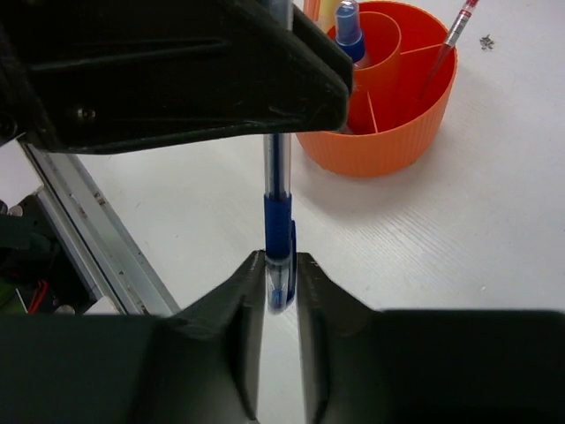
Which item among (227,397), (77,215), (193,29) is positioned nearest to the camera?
(227,397)

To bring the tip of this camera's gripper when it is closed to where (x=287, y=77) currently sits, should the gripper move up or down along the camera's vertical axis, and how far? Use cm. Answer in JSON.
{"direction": "up", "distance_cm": 5.6}

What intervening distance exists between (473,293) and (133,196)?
375 mm

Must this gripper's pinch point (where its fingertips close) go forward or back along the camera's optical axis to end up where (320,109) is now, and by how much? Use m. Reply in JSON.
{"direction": "back", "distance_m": 0.053}

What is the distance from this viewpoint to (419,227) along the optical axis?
321 mm

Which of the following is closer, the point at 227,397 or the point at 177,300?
the point at 227,397

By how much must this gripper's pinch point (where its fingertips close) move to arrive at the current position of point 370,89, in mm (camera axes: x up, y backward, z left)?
(117, -127, -72)

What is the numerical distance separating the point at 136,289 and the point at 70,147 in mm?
310

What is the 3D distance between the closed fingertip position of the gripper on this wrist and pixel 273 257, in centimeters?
1.0

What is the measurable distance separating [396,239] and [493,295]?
8.9cm

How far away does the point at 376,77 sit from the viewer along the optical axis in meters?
0.27

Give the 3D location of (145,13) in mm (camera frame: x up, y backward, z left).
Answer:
(48, -84, 33)

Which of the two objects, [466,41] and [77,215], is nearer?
[466,41]

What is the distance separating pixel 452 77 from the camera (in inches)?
10.42

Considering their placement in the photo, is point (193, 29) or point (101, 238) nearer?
point (193, 29)

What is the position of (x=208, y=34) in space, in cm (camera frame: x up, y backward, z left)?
(4.4, -8.6, 1.8)

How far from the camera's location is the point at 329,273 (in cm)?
32.6

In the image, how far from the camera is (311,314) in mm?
78

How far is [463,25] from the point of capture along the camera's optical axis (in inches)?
10.41

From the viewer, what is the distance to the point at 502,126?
0.34 metres

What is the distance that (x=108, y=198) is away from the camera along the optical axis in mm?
431

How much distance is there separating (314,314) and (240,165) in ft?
1.09

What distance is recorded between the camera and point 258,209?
0.37 metres

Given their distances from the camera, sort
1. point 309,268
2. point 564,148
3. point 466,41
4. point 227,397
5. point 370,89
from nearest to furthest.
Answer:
1. point 227,397
2. point 309,268
3. point 370,89
4. point 564,148
5. point 466,41

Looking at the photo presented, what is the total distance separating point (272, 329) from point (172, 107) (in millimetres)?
263

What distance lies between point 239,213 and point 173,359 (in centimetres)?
33.9

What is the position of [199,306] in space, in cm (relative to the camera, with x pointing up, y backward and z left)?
(-2.4, -8.8, 2.0)
